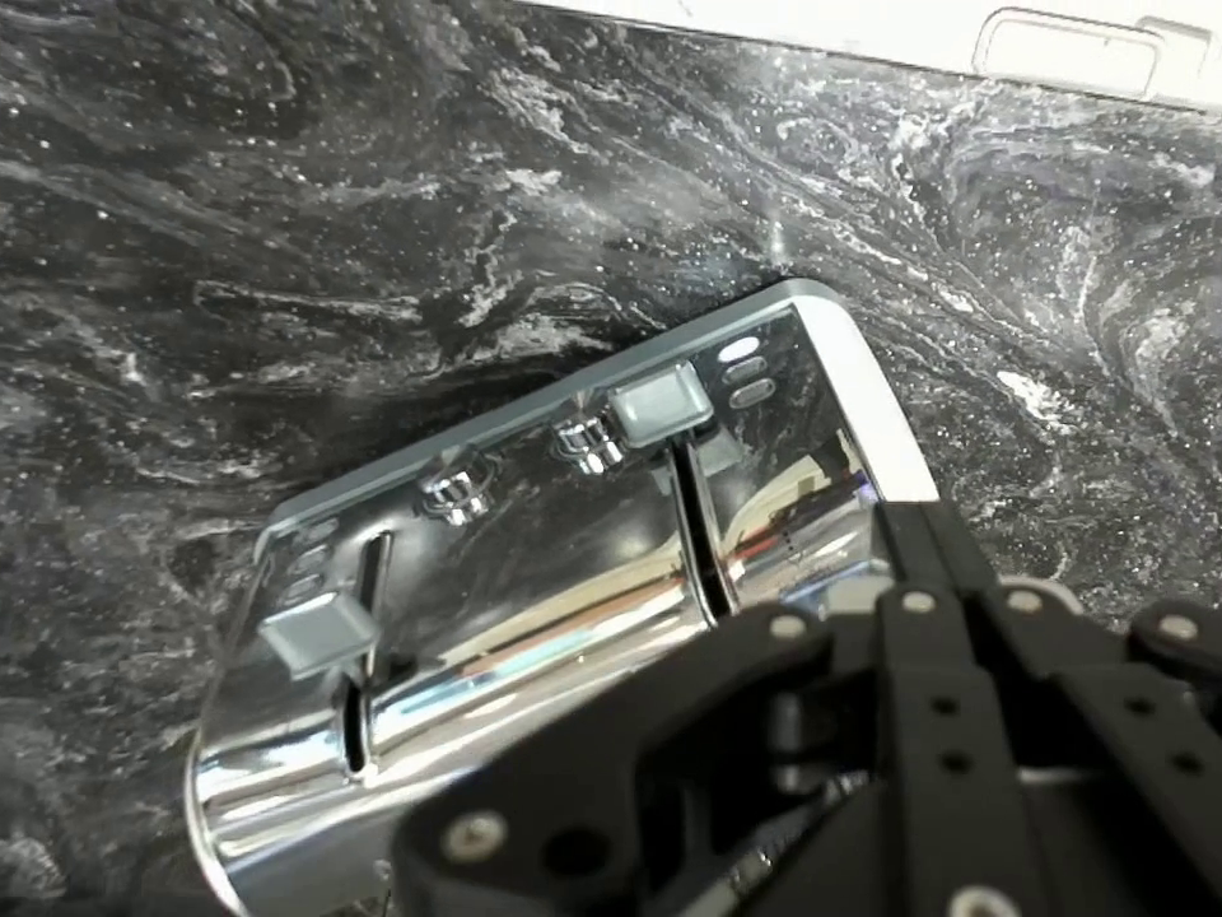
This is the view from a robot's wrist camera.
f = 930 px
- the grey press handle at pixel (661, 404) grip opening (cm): 3.2
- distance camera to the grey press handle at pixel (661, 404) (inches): 13.2
